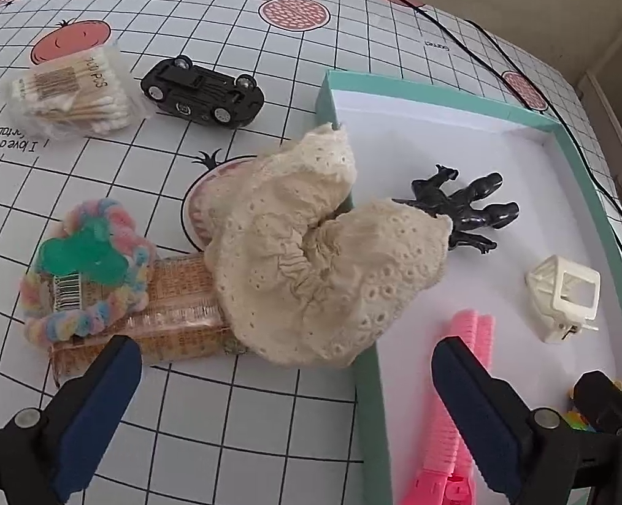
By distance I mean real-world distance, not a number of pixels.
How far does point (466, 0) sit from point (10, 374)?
0.618m

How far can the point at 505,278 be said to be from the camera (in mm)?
219

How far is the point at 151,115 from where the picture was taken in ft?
0.690

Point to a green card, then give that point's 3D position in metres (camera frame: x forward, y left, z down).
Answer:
[86, 252], at (0.132, 0.089, 0.001)

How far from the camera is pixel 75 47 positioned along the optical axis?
22.2 cm

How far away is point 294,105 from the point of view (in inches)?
9.43

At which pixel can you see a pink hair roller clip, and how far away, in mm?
[440, 445], 146 mm

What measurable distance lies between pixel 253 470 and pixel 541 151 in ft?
1.101

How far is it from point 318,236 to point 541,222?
0.204 m

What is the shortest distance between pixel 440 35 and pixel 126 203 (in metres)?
0.349

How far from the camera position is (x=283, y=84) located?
0.247m

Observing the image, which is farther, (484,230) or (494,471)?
(484,230)

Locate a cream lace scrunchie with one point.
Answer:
(317, 257)

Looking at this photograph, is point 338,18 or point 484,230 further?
point 338,18

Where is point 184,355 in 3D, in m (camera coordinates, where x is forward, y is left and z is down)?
(0.149, 0.053, 0.044)

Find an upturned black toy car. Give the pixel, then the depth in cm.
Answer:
(203,94), 19.7 cm

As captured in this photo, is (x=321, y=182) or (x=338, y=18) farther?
(x=338, y=18)

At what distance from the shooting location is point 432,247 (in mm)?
116

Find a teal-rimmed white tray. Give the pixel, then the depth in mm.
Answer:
(587, 189), 254 mm

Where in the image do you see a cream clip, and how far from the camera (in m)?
(562, 296), 0.200 m

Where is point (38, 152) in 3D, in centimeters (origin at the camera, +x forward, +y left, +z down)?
(18.1, 16.5, -6.0)

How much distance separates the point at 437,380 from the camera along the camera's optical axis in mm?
110

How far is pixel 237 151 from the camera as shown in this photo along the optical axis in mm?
213
